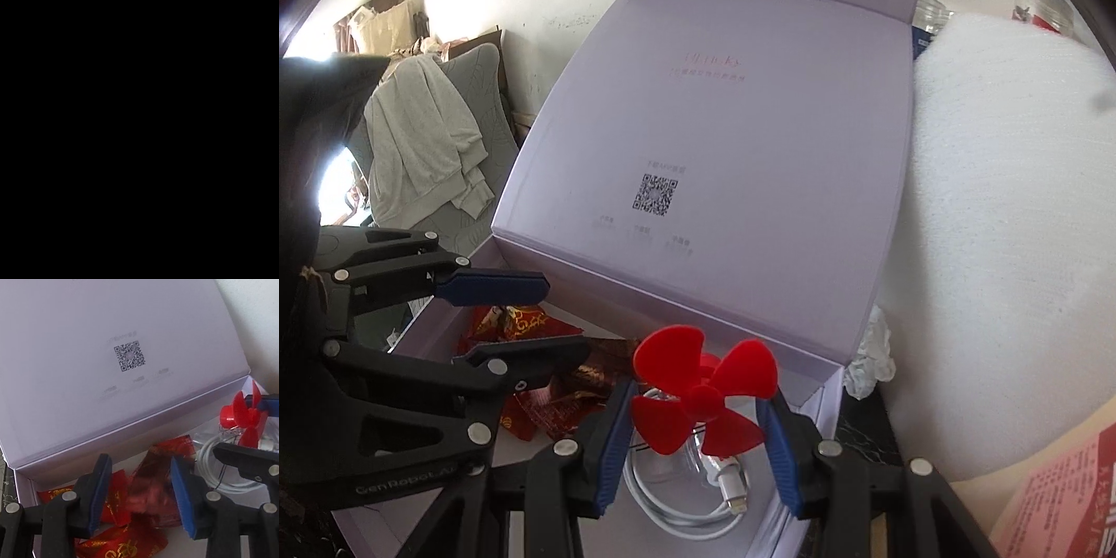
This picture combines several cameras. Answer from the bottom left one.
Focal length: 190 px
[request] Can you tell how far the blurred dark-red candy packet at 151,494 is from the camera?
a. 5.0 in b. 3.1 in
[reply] a.
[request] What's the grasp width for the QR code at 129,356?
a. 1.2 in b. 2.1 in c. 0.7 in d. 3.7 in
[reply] c.
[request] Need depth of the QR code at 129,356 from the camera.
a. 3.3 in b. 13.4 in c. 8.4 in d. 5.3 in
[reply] d.
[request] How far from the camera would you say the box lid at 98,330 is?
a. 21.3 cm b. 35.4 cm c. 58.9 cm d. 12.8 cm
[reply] d.
